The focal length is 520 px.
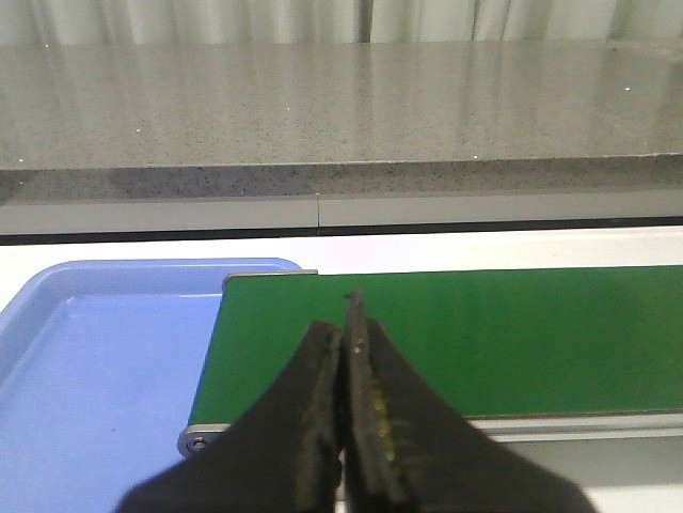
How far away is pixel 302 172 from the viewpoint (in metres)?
0.579

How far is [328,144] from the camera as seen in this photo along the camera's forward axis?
24.38 inches

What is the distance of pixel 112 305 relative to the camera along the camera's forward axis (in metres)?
0.513

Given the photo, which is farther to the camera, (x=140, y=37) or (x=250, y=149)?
(x=140, y=37)

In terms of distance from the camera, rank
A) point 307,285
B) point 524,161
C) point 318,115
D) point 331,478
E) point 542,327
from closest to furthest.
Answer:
point 331,478 → point 542,327 → point 307,285 → point 524,161 → point 318,115

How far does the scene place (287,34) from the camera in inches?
42.66

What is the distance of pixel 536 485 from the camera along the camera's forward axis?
6.0 centimetres

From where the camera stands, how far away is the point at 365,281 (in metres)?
0.435

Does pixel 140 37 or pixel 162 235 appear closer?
pixel 162 235

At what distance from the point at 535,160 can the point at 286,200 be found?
10.99 inches

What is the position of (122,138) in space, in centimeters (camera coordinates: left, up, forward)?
(26.7, 11.4, 64.0)

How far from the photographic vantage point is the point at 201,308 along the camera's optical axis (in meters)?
0.505

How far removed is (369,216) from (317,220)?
0.204ft

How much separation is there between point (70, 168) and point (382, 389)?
57.4 centimetres

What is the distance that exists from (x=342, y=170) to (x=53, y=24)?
83.9 cm

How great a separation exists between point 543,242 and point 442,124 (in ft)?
0.641

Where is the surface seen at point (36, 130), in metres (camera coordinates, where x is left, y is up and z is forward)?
(0.384, 0.128, 0.663)

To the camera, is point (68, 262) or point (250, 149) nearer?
point (68, 262)

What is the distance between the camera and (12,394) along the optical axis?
0.417 metres

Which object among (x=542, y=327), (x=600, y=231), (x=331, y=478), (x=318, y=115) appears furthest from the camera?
(x=318, y=115)

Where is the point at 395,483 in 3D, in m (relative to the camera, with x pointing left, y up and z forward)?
(-0.006, -0.029, 0.062)

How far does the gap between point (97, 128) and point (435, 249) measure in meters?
0.450

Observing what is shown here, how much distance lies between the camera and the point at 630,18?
1.117 m
